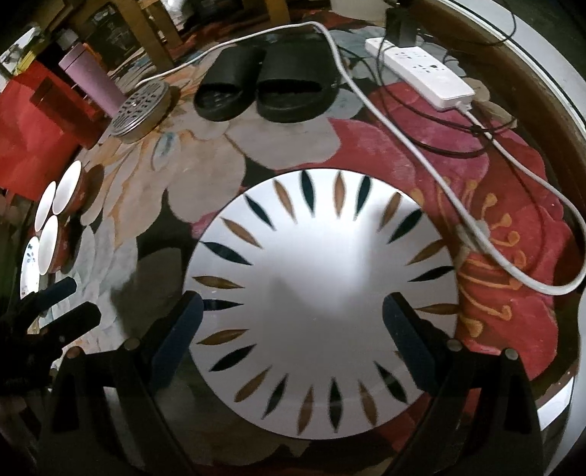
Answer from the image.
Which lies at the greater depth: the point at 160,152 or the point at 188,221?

The point at 160,152, I'd say.

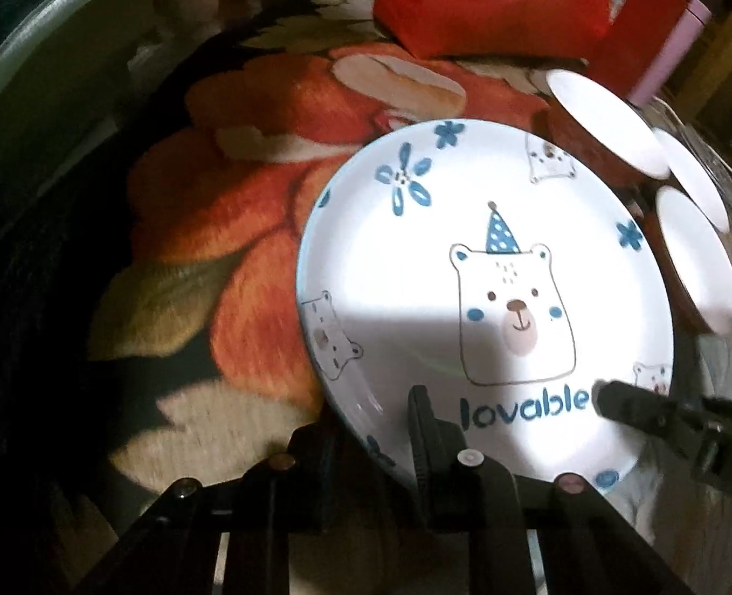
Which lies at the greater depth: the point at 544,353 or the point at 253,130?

The point at 253,130, I'd say.

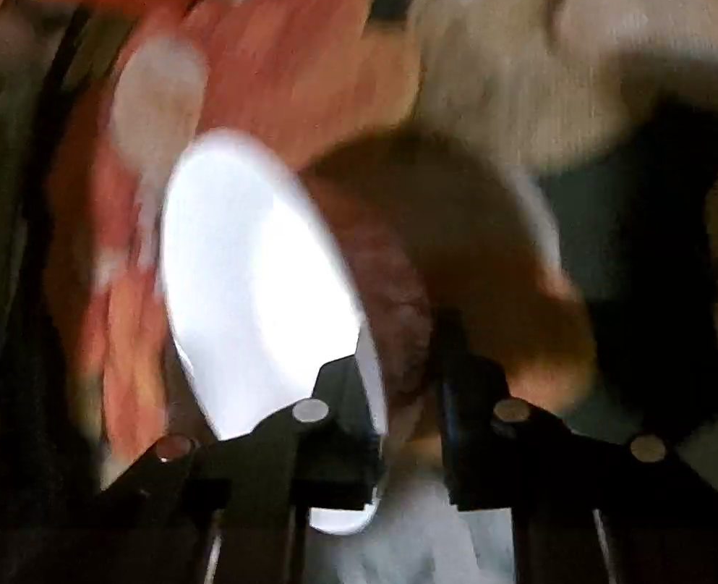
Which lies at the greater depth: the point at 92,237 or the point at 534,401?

The point at 92,237, I'd say.

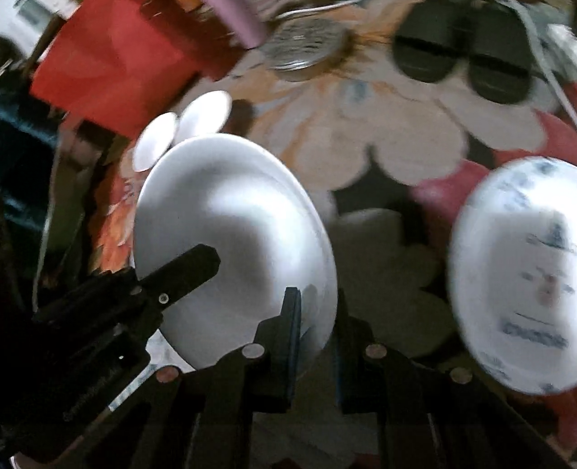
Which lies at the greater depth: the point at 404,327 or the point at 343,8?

The point at 343,8, I'd say.

